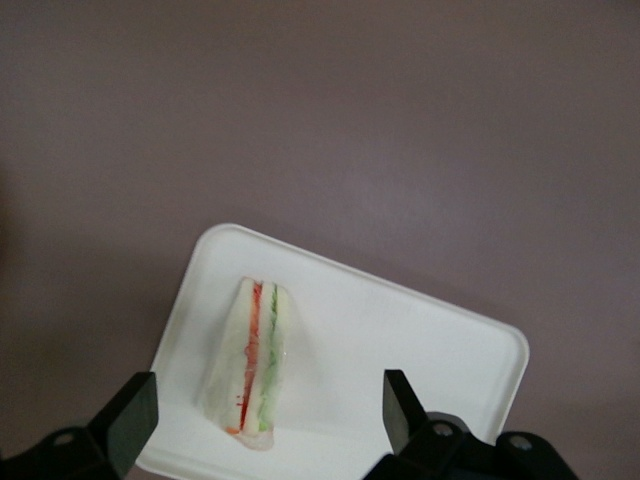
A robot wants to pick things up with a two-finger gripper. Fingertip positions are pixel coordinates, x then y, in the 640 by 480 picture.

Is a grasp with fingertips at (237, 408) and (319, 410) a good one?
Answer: No

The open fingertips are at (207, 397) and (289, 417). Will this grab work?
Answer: Yes

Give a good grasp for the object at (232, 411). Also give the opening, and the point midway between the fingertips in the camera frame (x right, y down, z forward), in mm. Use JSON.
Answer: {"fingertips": [[210, 384], [293, 391]], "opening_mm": 78, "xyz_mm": [-67, 136, 367]}

